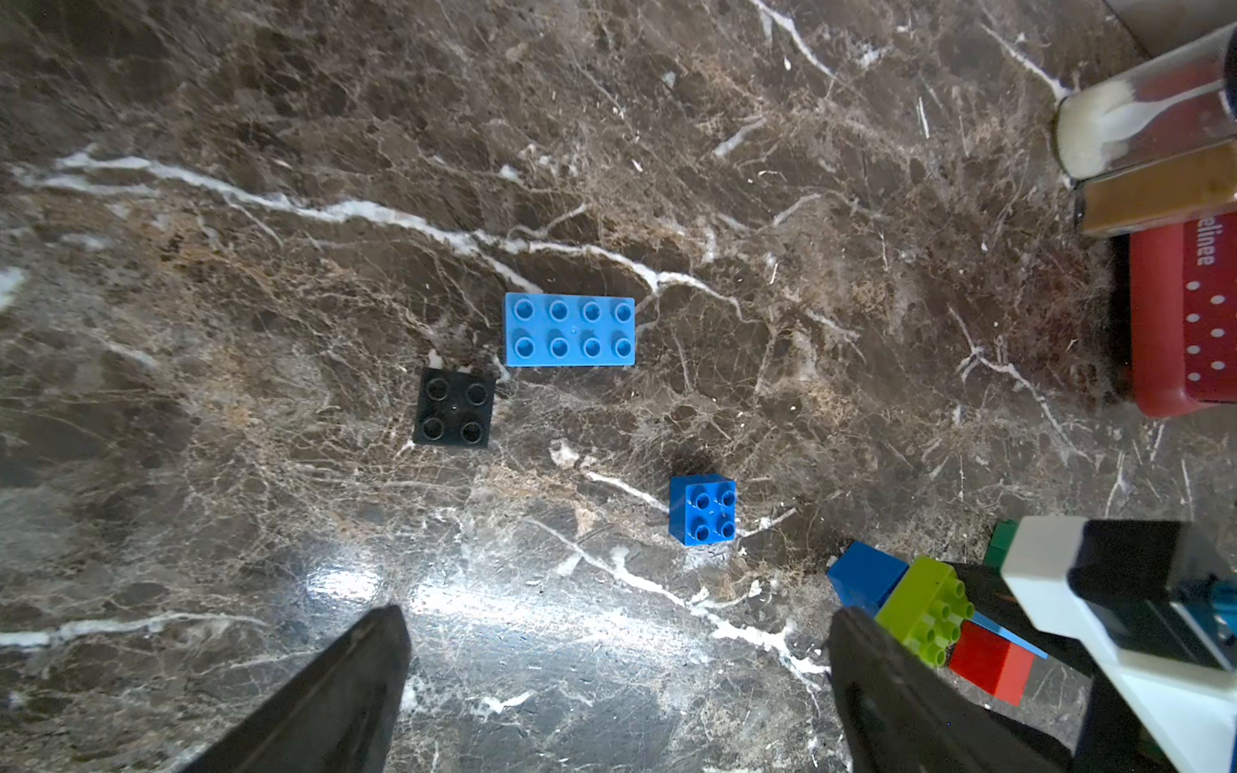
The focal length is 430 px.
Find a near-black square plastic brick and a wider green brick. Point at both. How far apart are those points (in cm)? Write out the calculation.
Near-black square plastic brick: at (457, 395), depth ≈ 19.2 cm
Wider green brick: at (925, 610), depth ≈ 23.5 cm
Gap across the image ≈ 26.3 cm
Depth gap = 23.5 - 19.2 = 4.3 cm
Straight-line distance = √(gap across the image² + depth gap²) = √(26.3² + 4.3²) = 26.6 cm
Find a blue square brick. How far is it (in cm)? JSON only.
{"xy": [865, 575], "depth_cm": 27.5}
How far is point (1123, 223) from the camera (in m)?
0.347
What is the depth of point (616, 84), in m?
0.230
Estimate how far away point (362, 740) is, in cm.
8.2
